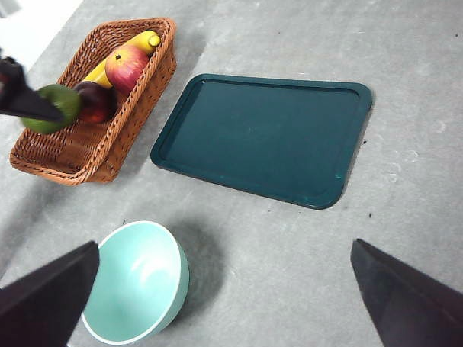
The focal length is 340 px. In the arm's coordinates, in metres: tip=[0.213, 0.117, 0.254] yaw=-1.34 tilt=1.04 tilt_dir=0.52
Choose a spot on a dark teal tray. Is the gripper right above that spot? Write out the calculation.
Dark teal tray: at (265, 139)
Going straight down, the gripper lands at: (340, 343)
Gap right in the image ≈ -0.046 m
Gap up in the image ≈ 0.229 m
Image right, in the arm's axes = (cos(yaw), sin(yaw)) = (cos(-1.34), sin(-1.34)) = (0.229, -0.973)
Image up, in the arm's axes = (-sin(yaw), cos(yaw)) = (0.973, 0.229)
Move = gap right * image right + gap up * image up = -0.046 * (0.229, -0.973) + 0.229 * (0.973, 0.229) = (0.212, 0.097) m
Target = tip + move = (0.213, 0.117) + (0.212, 0.097) = (0.425, 0.214) m
Distance to move = sqrt(0.212^2 + 0.097^2) = 0.233 m
Lined up (within 0.02 m)? 0.233 >= 0.02, so no
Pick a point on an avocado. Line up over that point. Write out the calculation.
Avocado: at (68, 103)
Going straight down, the gripper lands at: (340, 343)
Gap right in the image ≈ -0.293 m
Gap up in the image ≈ 0.299 m
Image right, in the arm's axes = (cos(yaw), sin(yaw)) = (cos(-1.34), sin(-1.34)) = (0.229, -0.973)
Image up, in the arm's axes = (-sin(yaw), cos(yaw)) = (0.973, 0.229)
Move = gap right * image right + gap up * image up = -0.293 * (0.229, -0.973) + 0.299 * (0.973, 0.229) = (0.224, 0.354) m
Target = tip + move = (0.213, 0.117) + (0.224, 0.354) = (0.437, 0.471) m
Distance to move = sqrt(0.224^2 + 0.354^2) = 0.419 m
Lined up already (within 0.02 m)? 0.419 >= 0.02, so no
